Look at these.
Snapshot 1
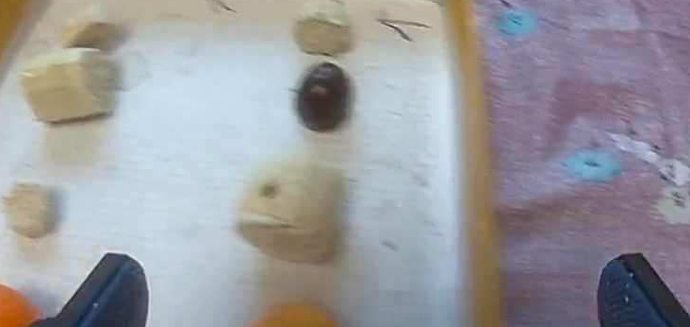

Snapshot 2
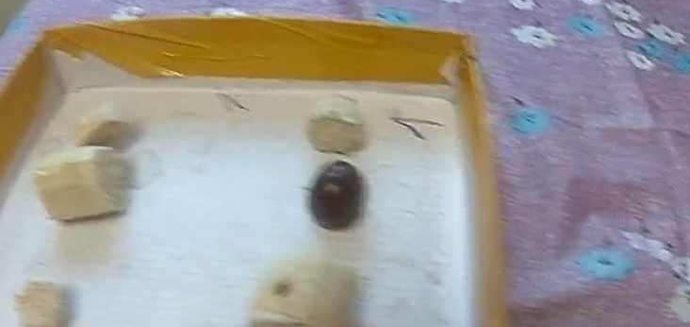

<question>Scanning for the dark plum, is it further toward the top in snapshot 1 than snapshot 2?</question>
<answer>Yes</answer>
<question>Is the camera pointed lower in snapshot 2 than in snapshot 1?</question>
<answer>No</answer>
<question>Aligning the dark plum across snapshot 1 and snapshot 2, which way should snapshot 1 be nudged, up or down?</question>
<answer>Down</answer>
